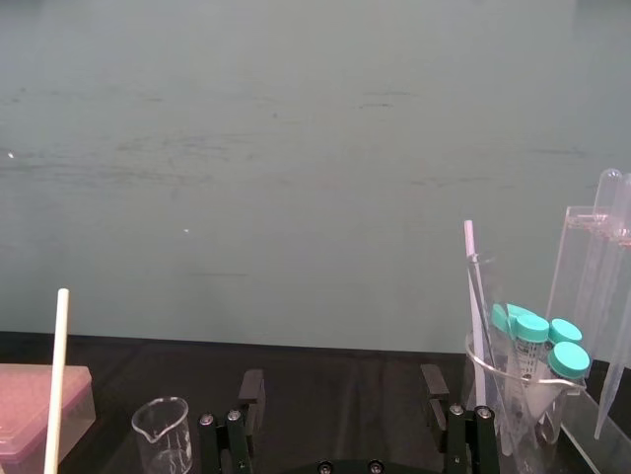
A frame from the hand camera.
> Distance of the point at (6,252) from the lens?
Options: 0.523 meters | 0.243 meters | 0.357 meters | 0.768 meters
0.768 meters
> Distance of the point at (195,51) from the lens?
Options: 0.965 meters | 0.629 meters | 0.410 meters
0.629 meters
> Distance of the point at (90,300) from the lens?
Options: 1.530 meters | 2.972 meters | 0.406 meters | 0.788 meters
0.788 meters
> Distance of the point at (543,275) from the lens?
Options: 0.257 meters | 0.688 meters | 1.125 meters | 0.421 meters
0.688 meters
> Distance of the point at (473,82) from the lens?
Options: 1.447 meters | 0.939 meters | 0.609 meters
0.609 meters
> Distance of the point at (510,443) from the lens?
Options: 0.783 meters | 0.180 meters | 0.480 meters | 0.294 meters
0.294 meters
